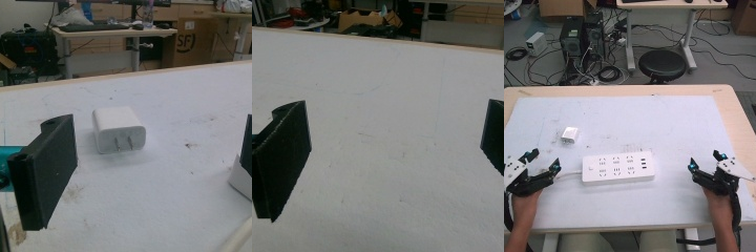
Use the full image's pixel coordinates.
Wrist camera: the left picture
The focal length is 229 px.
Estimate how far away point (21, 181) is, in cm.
6.6
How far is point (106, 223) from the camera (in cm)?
15.5
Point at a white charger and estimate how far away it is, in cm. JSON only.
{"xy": [119, 129], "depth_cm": 21.3}
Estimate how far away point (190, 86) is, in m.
0.41
